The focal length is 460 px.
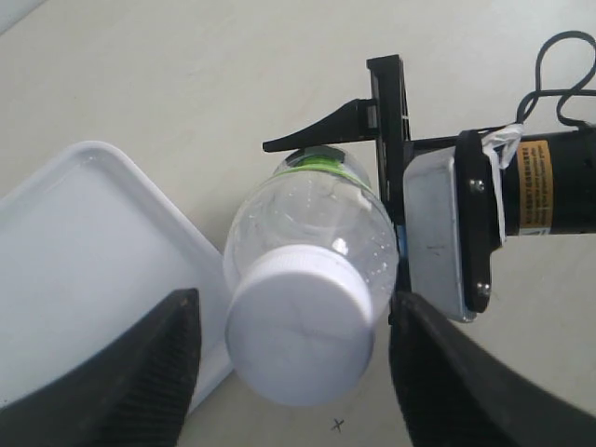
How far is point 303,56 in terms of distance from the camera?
36.6cm

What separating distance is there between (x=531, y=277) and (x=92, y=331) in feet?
1.044

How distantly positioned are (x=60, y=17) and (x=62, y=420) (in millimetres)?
372

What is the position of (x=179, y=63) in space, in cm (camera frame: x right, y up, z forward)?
(-9.1, 10.8, 35.7)

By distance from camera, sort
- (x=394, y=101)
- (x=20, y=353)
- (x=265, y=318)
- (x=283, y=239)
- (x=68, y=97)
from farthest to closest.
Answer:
(x=68, y=97) > (x=20, y=353) > (x=394, y=101) > (x=283, y=239) > (x=265, y=318)

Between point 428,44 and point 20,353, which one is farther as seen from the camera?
point 428,44

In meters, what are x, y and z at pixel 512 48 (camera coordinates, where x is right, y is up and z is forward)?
(0.178, 0.127, 0.381)

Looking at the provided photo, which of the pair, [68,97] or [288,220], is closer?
[288,220]

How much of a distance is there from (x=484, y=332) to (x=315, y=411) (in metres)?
0.135

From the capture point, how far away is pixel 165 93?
0.352 meters

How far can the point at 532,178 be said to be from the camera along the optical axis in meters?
0.233

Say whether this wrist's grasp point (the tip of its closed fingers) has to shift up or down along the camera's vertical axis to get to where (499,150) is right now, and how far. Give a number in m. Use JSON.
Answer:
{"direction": "up", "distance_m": 0.057}

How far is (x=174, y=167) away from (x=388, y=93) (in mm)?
167

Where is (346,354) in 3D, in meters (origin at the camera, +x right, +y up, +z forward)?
(0.012, -0.036, 0.111)

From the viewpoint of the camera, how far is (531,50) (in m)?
0.382

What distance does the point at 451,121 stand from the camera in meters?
0.366

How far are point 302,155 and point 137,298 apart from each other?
0.500ft

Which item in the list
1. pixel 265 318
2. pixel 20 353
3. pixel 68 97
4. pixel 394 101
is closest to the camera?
pixel 265 318

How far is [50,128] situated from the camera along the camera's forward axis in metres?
0.340

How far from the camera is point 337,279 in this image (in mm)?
111

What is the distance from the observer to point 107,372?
0.078m

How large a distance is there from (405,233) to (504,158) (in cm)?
6.7

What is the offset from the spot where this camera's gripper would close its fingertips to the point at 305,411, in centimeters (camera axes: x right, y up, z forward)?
(0.5, -11.1, 19.8)

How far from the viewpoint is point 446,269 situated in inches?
7.57

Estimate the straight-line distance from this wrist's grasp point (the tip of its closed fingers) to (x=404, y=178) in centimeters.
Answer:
9.9

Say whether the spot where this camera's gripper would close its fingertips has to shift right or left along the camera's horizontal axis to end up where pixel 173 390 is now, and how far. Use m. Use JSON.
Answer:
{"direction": "left", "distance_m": 0.027}

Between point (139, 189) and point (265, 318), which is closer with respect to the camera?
point (265, 318)
